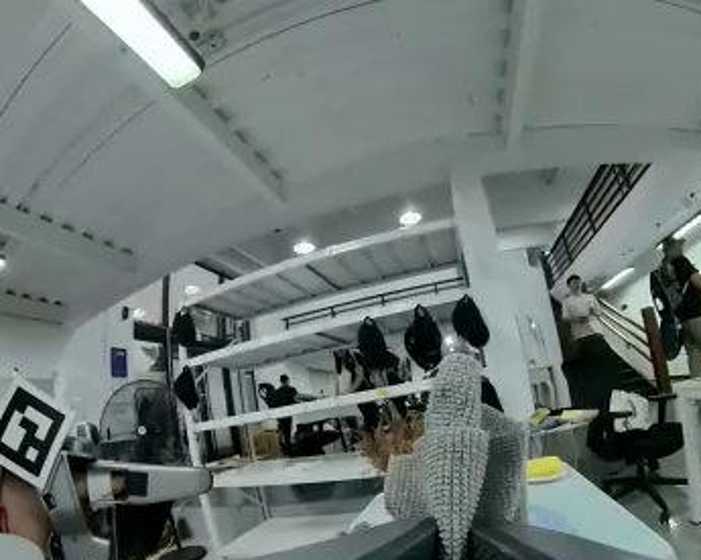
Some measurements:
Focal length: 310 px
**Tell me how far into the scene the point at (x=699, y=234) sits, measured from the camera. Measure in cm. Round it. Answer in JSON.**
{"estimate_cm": 278}

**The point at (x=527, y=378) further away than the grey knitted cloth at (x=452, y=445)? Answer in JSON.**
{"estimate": true}

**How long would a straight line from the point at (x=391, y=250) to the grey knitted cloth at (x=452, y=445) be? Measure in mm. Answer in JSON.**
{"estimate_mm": 1952}

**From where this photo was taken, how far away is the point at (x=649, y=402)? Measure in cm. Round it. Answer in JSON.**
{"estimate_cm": 124}

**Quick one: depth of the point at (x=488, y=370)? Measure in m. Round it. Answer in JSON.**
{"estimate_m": 1.56}

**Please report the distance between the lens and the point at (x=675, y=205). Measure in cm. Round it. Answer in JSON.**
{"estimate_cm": 307}

